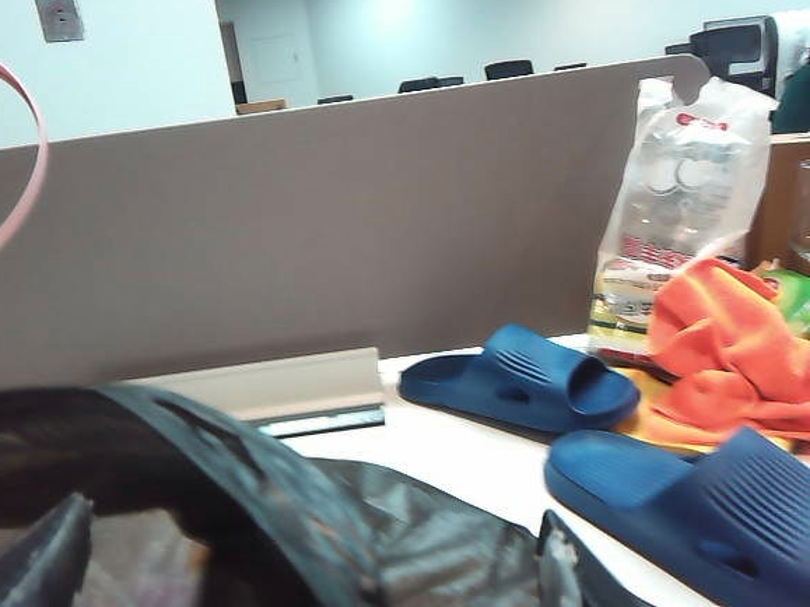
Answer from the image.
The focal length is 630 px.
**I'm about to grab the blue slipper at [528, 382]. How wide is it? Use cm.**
9.9 cm.

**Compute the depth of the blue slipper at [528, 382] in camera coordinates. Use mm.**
619 mm.

